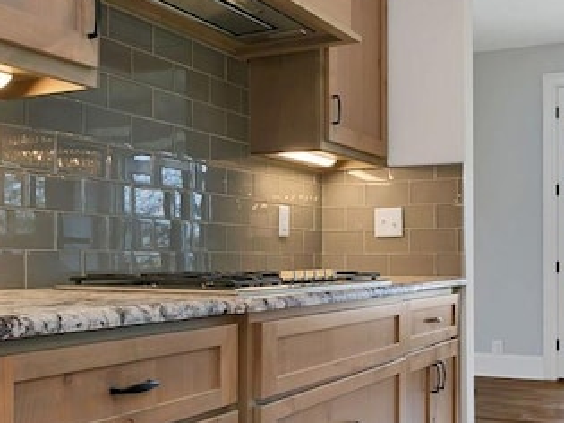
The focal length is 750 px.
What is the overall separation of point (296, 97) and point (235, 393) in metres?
1.37

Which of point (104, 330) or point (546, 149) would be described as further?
point (546, 149)

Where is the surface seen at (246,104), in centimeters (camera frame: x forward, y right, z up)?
(270, -13, 38)

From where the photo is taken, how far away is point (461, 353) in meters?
2.89

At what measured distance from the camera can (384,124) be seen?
3.01m

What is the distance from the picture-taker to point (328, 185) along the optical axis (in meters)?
3.15

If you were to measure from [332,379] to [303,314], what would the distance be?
0.23 metres

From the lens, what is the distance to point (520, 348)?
5796 millimetres

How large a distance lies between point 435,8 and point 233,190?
1.14 meters

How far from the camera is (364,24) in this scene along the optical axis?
2.88m

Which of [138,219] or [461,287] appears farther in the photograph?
[461,287]

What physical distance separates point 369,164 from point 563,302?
11.0ft

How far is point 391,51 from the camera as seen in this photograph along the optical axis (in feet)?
10.1

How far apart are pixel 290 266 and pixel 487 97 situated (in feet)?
12.5

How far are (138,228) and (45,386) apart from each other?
1103 millimetres

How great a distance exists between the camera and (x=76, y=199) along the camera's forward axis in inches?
76.7

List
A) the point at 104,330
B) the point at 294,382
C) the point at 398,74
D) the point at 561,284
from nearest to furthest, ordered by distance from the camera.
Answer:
1. the point at 104,330
2. the point at 294,382
3. the point at 398,74
4. the point at 561,284

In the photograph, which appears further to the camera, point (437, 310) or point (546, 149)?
point (546, 149)

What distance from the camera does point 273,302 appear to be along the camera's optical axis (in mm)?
1561

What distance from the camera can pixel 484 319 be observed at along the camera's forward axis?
593cm

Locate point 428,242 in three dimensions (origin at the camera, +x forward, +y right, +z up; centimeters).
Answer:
(295, 58, -13)

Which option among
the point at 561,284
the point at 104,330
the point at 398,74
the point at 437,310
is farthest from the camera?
the point at 561,284

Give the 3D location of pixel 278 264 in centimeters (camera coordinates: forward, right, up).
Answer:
(282, -1, -20)
